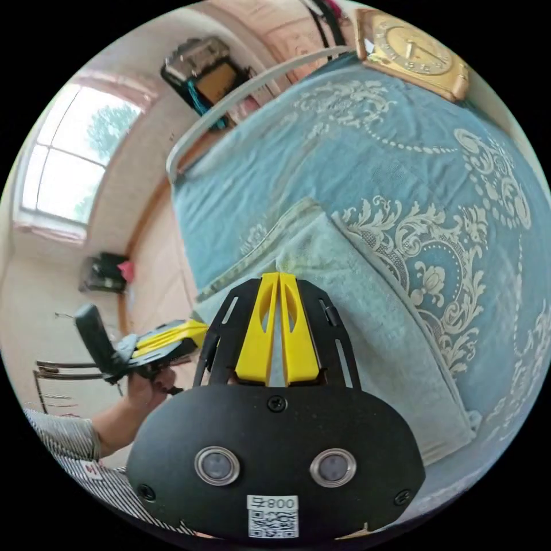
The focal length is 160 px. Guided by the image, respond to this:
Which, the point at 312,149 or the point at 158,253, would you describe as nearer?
the point at 312,149

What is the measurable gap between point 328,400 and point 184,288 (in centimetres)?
176.2

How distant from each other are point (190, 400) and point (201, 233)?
40.5 cm

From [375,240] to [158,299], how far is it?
2.38 meters

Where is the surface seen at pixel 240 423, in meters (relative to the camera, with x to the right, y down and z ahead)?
(-0.012, 0.045, 0.038)

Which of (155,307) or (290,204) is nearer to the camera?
(290,204)

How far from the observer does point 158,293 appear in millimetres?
1798

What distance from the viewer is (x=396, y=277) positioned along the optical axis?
0.629ft

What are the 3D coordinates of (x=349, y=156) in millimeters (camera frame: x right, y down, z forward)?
(134, -234, 236)

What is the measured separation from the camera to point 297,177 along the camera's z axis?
280mm

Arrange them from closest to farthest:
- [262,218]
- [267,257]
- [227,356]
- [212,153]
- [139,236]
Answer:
1. [227,356]
2. [267,257]
3. [262,218]
4. [212,153]
5. [139,236]

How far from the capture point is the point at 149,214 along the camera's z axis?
2.37 metres

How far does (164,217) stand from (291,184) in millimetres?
2644

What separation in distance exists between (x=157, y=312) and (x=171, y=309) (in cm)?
45.0

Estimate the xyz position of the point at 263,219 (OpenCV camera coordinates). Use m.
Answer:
(-0.029, -0.115, 0.295)

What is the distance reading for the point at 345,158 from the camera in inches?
9.45

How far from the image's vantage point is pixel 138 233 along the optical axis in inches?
98.10

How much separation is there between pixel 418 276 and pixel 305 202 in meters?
0.19

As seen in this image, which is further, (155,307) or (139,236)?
(139,236)

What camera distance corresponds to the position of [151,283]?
1.95 m

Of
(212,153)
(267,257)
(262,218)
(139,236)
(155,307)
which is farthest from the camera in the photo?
(139,236)

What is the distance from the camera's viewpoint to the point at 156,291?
184.1cm

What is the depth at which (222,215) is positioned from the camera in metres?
0.35
